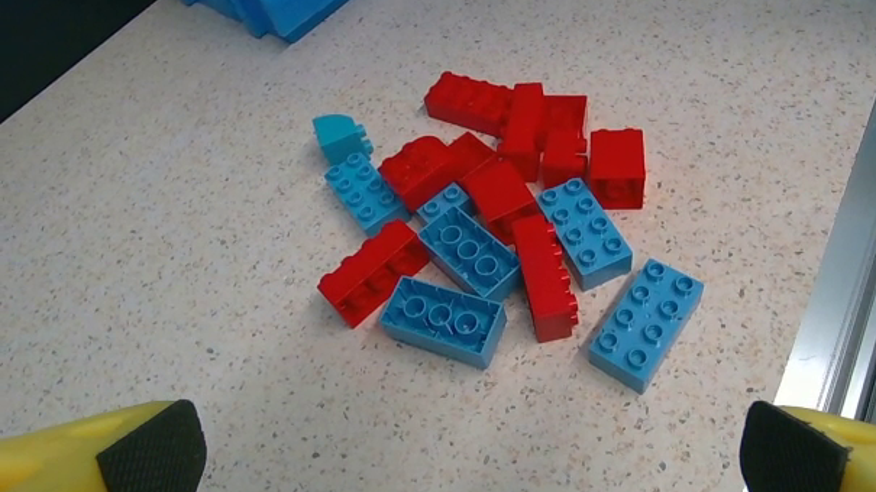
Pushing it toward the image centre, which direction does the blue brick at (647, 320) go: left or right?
Left.
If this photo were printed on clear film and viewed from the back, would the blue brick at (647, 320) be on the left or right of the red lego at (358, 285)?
Left.
